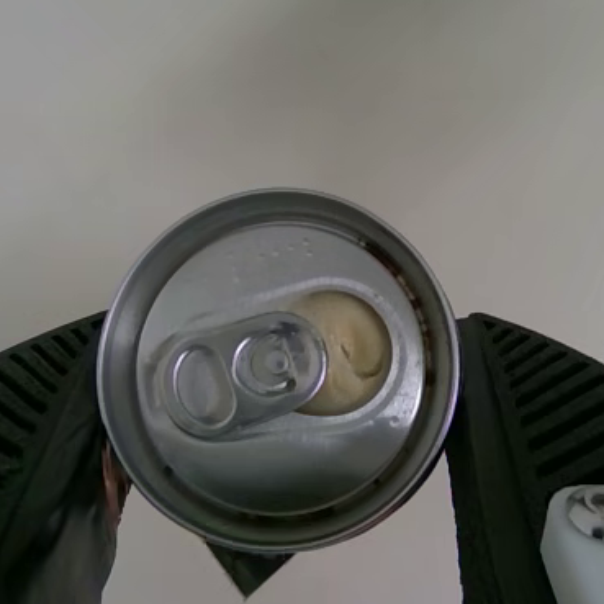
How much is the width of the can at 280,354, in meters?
0.058m
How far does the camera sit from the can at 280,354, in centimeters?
9.7cm
